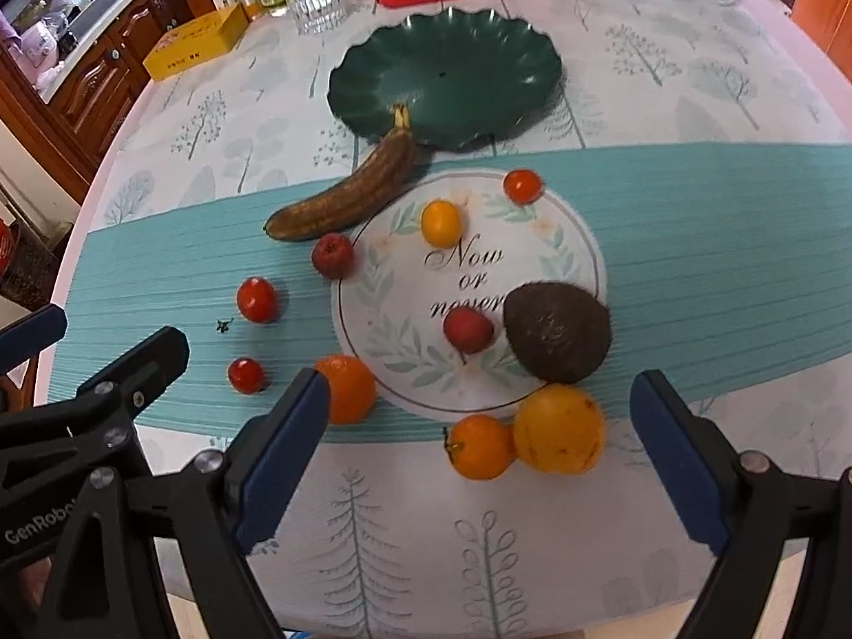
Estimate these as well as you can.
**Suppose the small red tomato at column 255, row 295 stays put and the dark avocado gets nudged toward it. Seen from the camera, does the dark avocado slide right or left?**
Left

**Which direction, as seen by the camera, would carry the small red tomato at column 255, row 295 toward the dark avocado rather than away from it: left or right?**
Right

